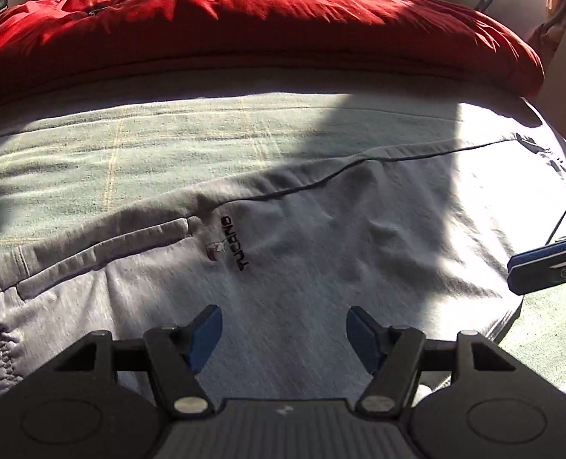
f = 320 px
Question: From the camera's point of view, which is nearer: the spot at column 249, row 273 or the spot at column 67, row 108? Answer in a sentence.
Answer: Weighing the spot at column 249, row 273 against the spot at column 67, row 108 for camera distance, the nearer is the spot at column 249, row 273.

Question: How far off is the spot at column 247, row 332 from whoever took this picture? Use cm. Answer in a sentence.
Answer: From the look of it, the spot at column 247, row 332 is 20 cm from the camera.

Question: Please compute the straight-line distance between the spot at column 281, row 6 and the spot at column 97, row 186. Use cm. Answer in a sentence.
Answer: A string stretched from the spot at column 281, row 6 to the spot at column 97, row 186 would measure 42 cm.

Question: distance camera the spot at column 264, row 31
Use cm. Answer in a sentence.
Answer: From the viewpoint of this photo, the spot at column 264, row 31 is 45 cm away.

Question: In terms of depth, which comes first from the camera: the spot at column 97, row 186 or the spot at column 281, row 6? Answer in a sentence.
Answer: In this photo, of the spot at column 97, row 186 and the spot at column 281, row 6, the one closer to the camera is the spot at column 97, row 186.

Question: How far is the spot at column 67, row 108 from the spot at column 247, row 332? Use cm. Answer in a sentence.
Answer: The segment joining the spot at column 67, row 108 and the spot at column 247, row 332 has a length of 41 cm.

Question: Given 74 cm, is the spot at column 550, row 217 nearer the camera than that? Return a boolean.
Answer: True

